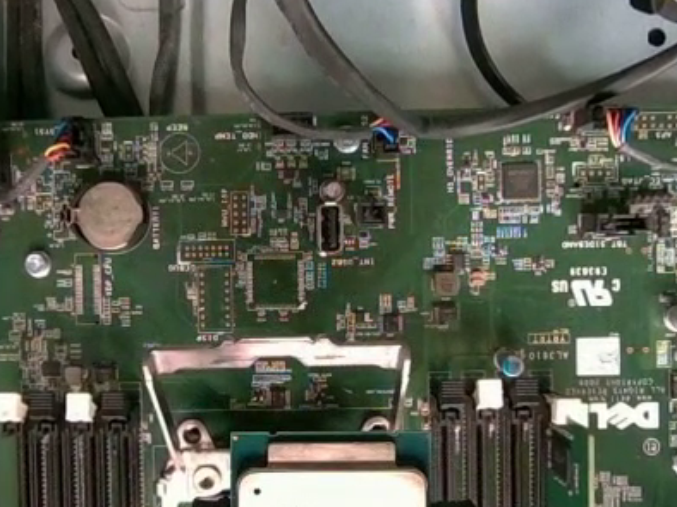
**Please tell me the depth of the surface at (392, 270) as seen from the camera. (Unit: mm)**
206 millimetres

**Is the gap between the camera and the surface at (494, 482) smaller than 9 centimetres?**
no

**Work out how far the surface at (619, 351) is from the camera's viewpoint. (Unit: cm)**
20.9 centimetres

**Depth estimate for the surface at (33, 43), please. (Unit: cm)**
21.6 centimetres

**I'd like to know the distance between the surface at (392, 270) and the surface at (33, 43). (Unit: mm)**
138 millimetres

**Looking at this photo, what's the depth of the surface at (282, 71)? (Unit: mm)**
219 millimetres

